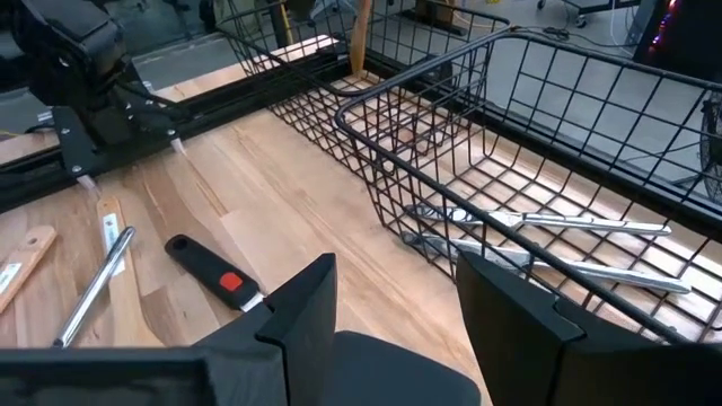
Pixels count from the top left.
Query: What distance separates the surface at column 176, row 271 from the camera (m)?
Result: Around 0.32 m.
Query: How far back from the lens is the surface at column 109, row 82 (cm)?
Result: Around 40 cm.
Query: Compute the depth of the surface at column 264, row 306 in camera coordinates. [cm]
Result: I'd estimate 7 cm.
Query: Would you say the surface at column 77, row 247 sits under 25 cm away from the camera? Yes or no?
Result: no
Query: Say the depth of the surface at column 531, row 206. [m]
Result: It's roughly 0.35 m from the lens.
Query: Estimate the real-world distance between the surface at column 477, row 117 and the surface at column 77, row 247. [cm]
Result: The distance is about 46 cm.
